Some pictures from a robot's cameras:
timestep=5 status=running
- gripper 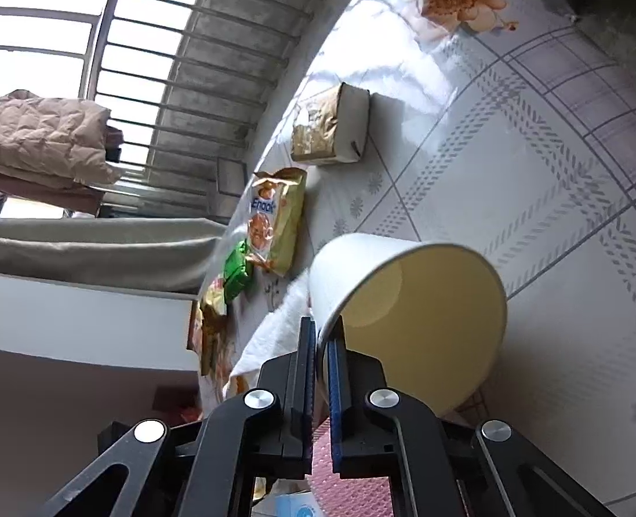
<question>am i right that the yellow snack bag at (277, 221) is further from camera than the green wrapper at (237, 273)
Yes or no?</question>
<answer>no</answer>
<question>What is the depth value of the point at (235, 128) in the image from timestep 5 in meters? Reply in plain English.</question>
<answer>The point at (235, 128) in the image from timestep 5 is at a depth of 2.142m.</answer>
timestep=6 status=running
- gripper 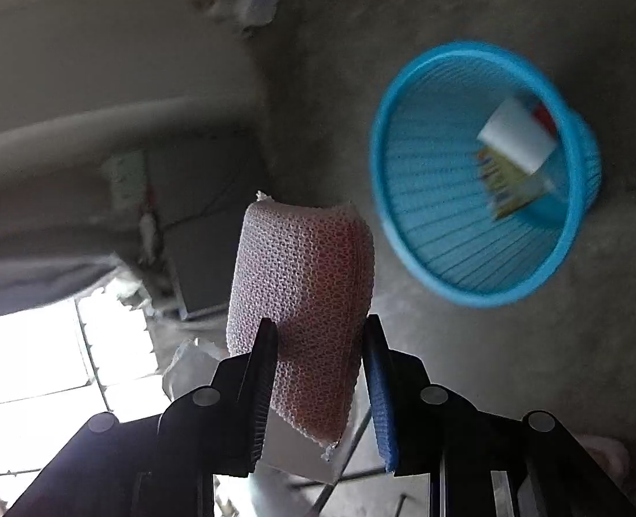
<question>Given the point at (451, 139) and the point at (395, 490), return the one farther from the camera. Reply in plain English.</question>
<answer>Of the point at (451, 139) and the point at (395, 490), the one farther from the camera is the point at (395, 490).</answer>
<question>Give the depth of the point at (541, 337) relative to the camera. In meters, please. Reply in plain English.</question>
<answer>The estimated depth of the point at (541, 337) from the camera is 0.442m.</answer>
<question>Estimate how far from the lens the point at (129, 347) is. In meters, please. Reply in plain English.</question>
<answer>The range from the camera to the point at (129, 347) is 2.118m.</answer>
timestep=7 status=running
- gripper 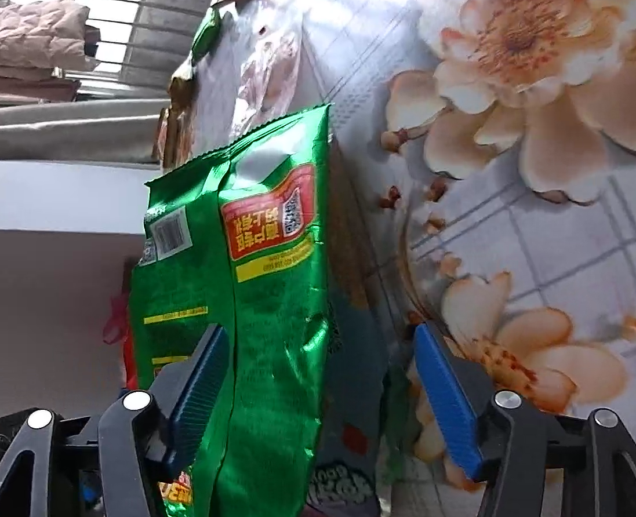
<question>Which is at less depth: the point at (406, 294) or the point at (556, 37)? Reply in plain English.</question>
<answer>Out of the point at (406, 294) and the point at (556, 37), closest to the camera is the point at (556, 37).</answer>
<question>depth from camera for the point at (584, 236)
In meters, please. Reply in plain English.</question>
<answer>The point at (584, 236) is at a depth of 0.070m.</answer>
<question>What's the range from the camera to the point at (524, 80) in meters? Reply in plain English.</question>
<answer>By my estimate, the point at (524, 80) is 0.080m from the camera.</answer>
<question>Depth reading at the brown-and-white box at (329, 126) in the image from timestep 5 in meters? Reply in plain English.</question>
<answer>The estimated depth of the brown-and-white box at (329, 126) in the image from timestep 5 from the camera is 0.222m.</answer>
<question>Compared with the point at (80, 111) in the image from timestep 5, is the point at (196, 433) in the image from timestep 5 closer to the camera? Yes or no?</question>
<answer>yes</answer>
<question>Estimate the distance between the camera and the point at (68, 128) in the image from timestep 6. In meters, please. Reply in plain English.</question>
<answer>The depth of the point at (68, 128) in the image from timestep 6 is 0.894m.</answer>
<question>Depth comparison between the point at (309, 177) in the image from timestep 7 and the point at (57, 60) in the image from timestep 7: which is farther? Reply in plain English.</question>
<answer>Comparing the point at (309, 177) in the image from timestep 7 with the point at (57, 60) in the image from timestep 7, the object at greater depth is the point at (57, 60) in the image from timestep 7.</answer>
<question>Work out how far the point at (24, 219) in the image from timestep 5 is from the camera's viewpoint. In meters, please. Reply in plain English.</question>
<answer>The distance from the camera to the point at (24, 219) in the image from timestep 5 is 1.049m.</answer>
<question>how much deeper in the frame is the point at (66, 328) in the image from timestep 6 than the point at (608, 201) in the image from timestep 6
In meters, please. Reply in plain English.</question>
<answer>Along the optical axis, the point at (66, 328) in the image from timestep 6 lies beyond the point at (608, 201) in the image from timestep 6 by 1.657m.</answer>
